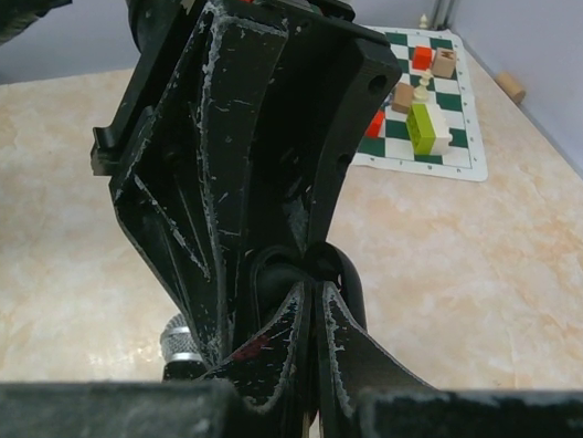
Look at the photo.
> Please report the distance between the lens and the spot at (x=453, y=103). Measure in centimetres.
67.4
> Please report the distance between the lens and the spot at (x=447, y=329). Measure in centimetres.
45.8
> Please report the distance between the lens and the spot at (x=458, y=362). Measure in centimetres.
43.7
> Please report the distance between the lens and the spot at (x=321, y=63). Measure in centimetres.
16.6
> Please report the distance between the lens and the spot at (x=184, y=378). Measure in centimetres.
37.9
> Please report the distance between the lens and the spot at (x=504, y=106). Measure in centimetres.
67.9
